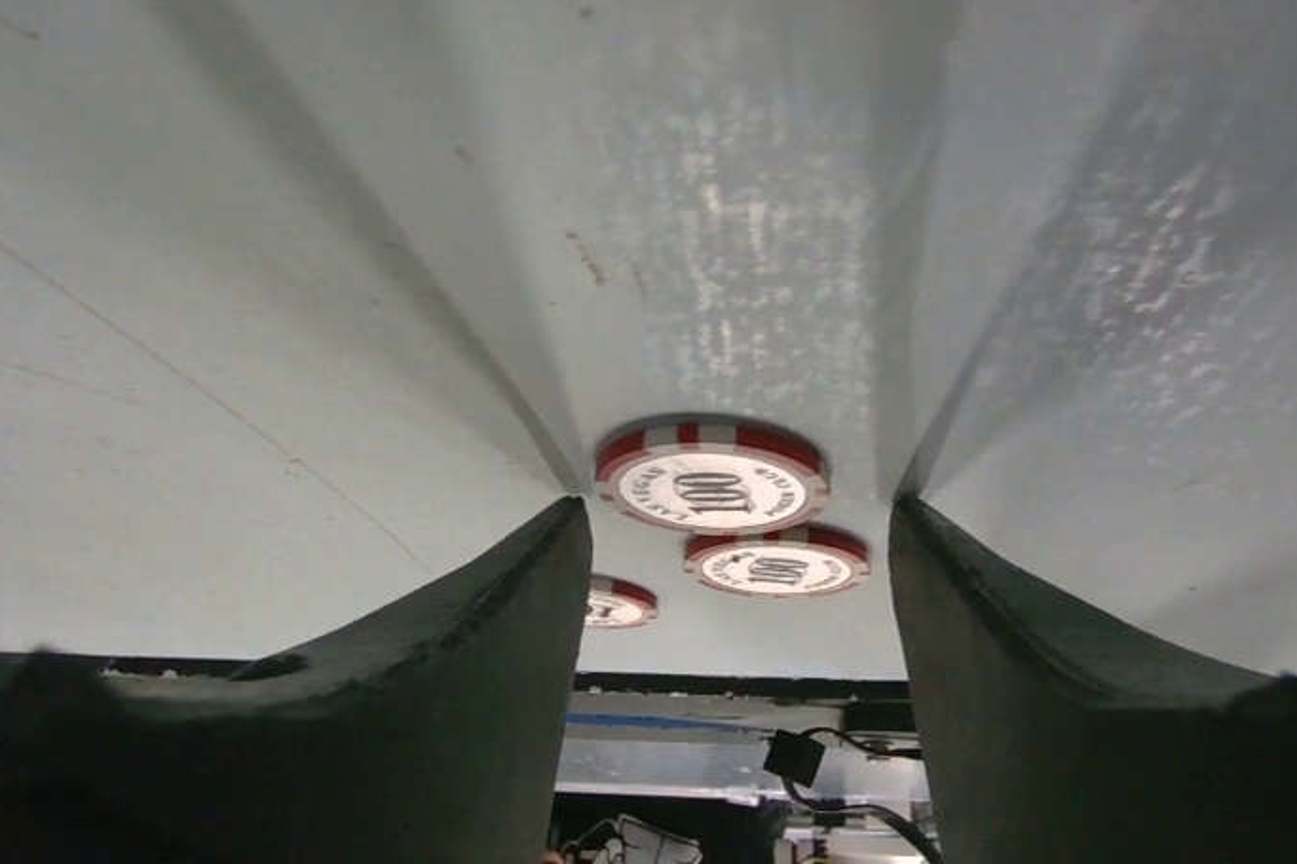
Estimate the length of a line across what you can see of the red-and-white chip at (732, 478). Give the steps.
Real size ~ 3.8 cm
Endpoints: (597, 478), (827, 478)
Size in pixels = 827 - 597 = 230 px
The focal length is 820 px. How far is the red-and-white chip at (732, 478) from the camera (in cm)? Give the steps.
Distance = focal length * real size / size in pixels = 820 * 3.8 / 230 = 13.5 cm
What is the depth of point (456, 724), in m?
0.082
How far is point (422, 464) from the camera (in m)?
0.140
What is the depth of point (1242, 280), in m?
0.089
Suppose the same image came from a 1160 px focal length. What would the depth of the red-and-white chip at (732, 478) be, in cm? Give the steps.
Distance = focal length * real size / size in pixels = 1160 * 3.8 / 230 = 19.2 cm
